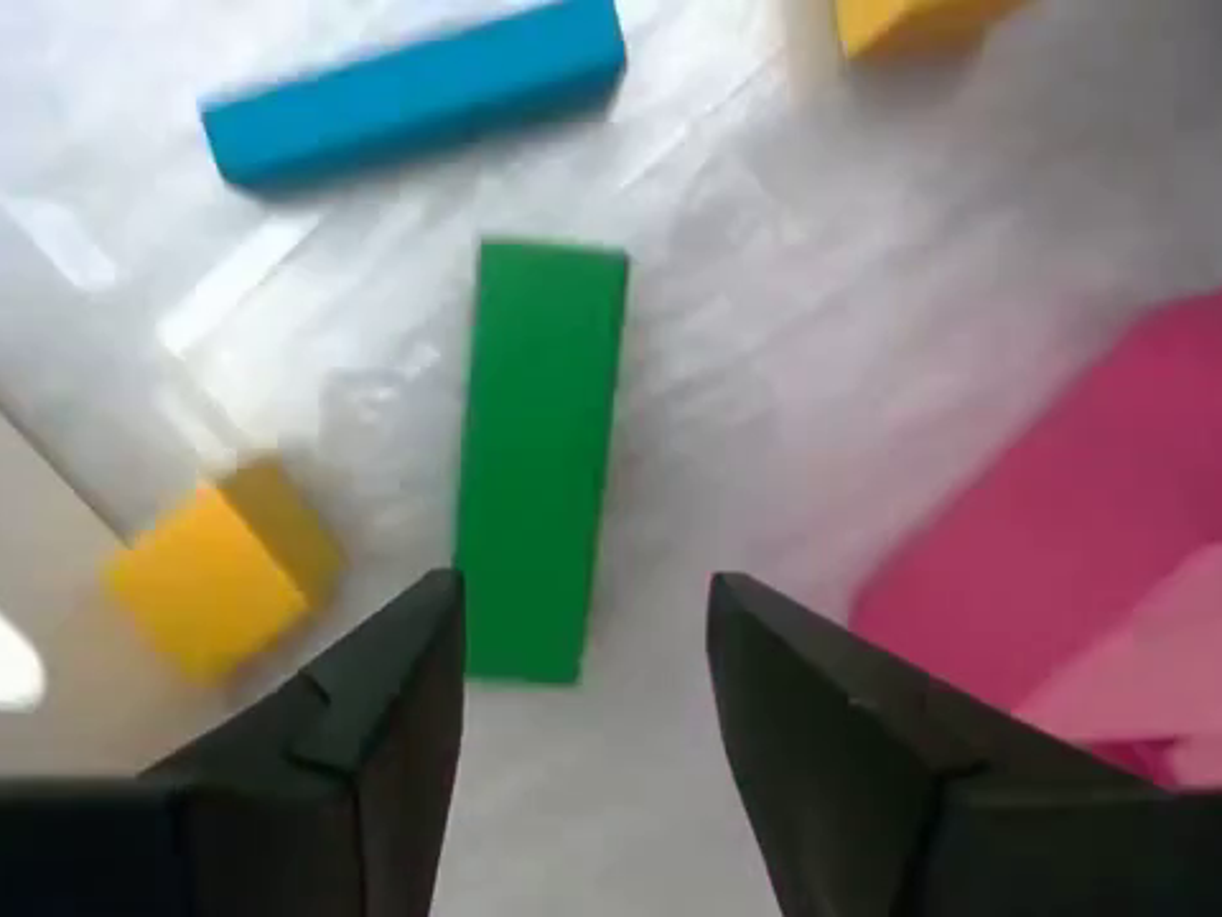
Q: Would a leftward swipe starting at the green block @ x=553, y=289, as seen by the camera, head toward the yellow cube @ x=230, y=571?
A: yes
Q: Which of the yellow cube @ x=230, y=571 or the blue block @ x=512, y=72 has the larger y coordinate if y increases upward in the image?
A: the blue block
Q: Measuring distance in pixels from the image's bottom edge, which of the yellow cube @ x=230, y=571 or the blue block @ x=512, y=72 is closer?
A: the yellow cube
Q: After the wrist spins the camera 360 degrees about its viewing axis, where does the yellow cube @ x=230, y=571 appear, left or right?
A: left
